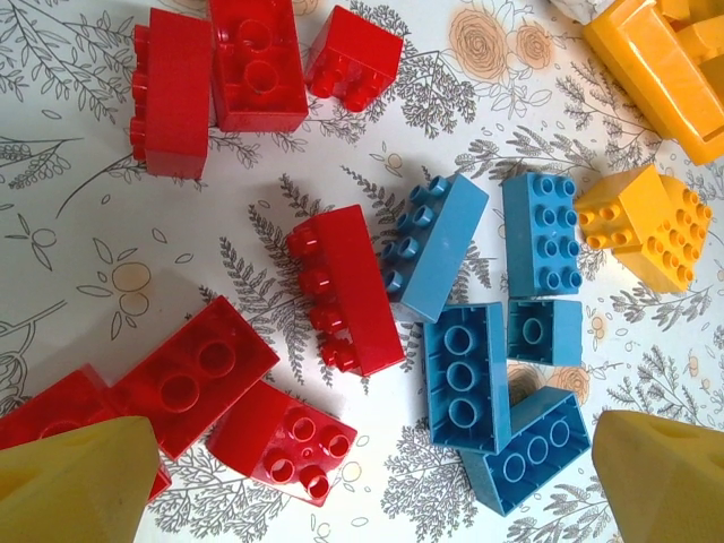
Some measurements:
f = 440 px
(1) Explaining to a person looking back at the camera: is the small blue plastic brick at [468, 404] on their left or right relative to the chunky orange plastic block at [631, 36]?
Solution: right
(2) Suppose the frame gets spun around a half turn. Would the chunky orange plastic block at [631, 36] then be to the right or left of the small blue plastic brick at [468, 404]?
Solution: left
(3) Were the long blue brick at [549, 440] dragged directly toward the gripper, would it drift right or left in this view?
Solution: left
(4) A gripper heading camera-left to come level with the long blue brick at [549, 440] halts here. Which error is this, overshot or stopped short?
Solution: overshot
